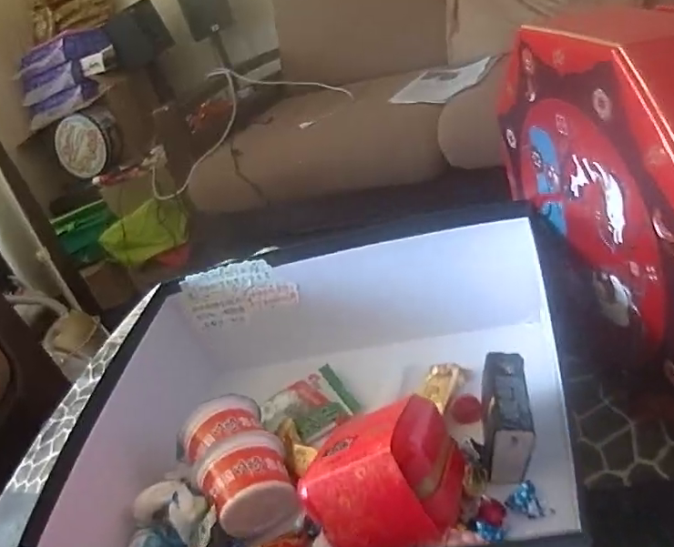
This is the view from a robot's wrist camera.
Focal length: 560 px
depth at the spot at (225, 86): 1.48 meters
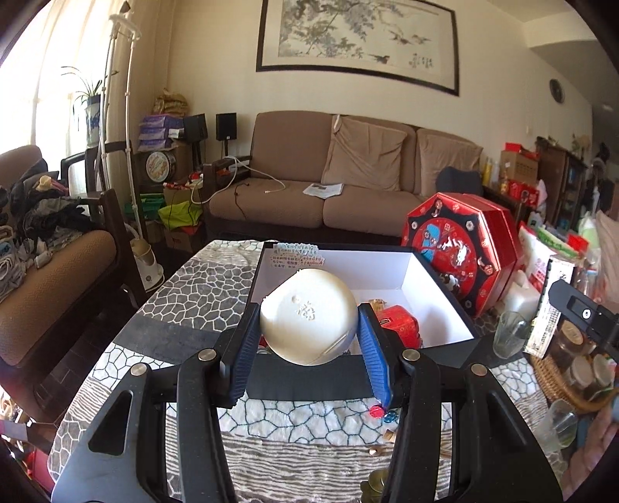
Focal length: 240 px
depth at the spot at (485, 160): 1.63 meters
